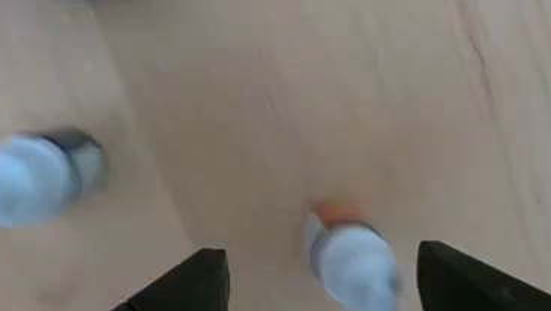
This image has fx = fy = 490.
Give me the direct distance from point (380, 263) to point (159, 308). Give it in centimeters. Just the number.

5.2

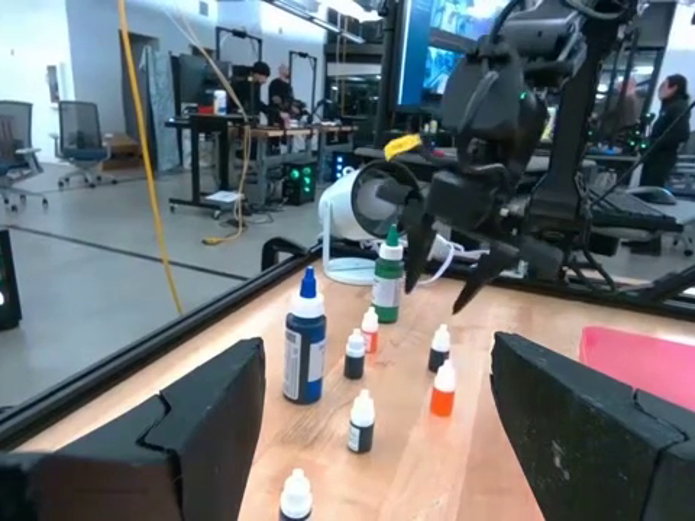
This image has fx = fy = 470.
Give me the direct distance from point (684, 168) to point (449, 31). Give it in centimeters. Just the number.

309.5

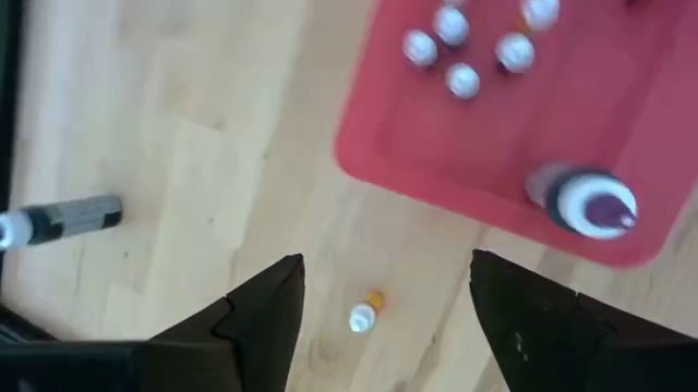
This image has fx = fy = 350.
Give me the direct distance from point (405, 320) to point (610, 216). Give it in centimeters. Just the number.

18.3

